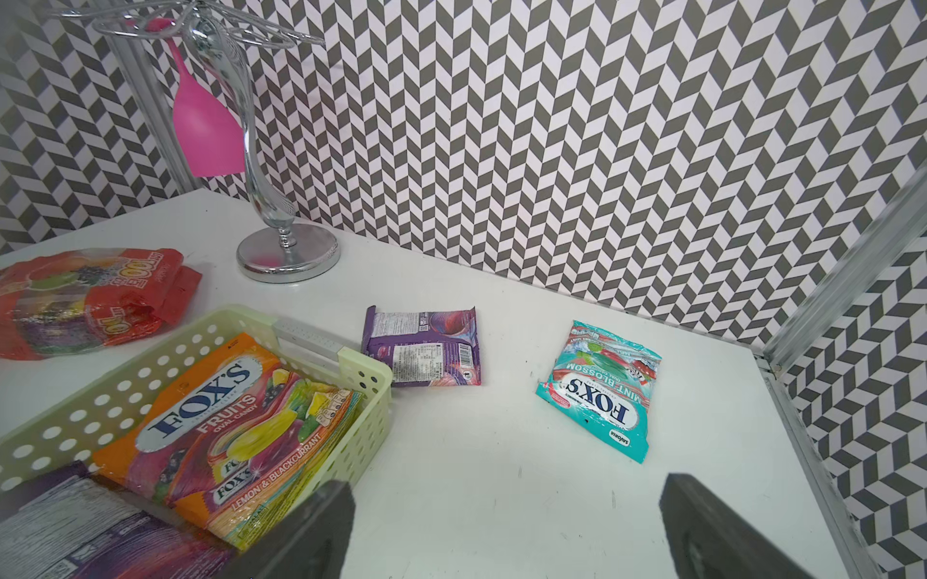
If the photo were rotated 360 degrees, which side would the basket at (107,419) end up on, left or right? Left
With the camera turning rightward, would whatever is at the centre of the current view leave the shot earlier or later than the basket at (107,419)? Later
